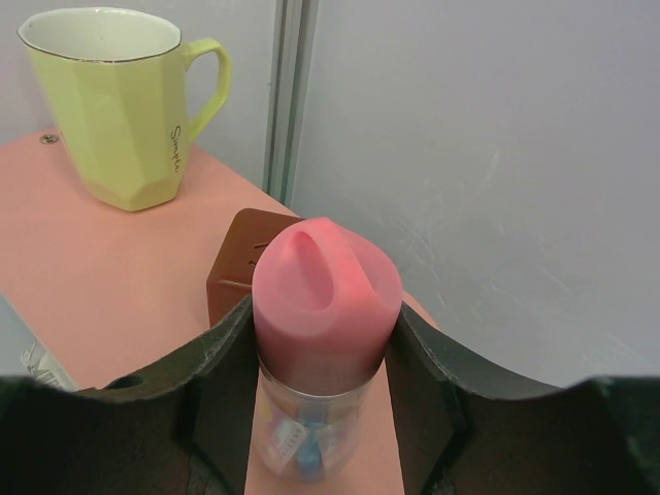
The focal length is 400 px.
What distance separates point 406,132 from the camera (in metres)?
0.347

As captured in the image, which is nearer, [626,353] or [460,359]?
[460,359]

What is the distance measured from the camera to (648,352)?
0.803ft

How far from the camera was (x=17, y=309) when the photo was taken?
22.1 cm

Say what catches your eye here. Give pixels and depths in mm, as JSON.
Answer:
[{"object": "capped tube", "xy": [325, 294], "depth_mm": 101}, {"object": "shelf", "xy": [103, 289], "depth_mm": 237}, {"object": "mug", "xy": [119, 103], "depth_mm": 218}]

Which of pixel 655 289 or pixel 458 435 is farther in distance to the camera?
pixel 655 289

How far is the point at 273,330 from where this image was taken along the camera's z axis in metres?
0.102

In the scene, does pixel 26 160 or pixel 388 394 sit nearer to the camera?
pixel 388 394

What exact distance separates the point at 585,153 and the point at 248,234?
0.205 meters

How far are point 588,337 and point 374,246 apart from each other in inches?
9.06

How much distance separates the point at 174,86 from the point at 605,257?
0.924 feet

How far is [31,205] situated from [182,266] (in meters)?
0.118

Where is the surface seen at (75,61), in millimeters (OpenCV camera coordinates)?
(-126, -93, 199)

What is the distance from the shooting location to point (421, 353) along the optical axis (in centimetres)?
9.1

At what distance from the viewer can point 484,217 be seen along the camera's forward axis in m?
0.311

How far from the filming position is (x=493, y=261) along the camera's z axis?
0.317 metres

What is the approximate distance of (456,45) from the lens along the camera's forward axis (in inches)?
11.29

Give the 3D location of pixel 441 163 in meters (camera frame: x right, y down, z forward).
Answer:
(0.093, -0.069, 0.327)
